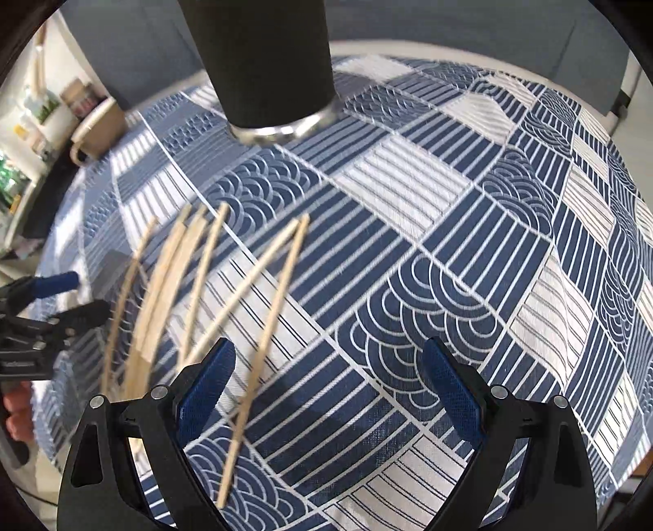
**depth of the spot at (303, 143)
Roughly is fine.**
about 18 centimeters

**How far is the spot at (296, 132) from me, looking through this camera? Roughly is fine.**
about 19 centimeters

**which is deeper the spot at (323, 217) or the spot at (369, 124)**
the spot at (369, 124)

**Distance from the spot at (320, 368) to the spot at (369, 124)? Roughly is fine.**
about 19 centimeters

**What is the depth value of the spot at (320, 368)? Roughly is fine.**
about 12 centimeters

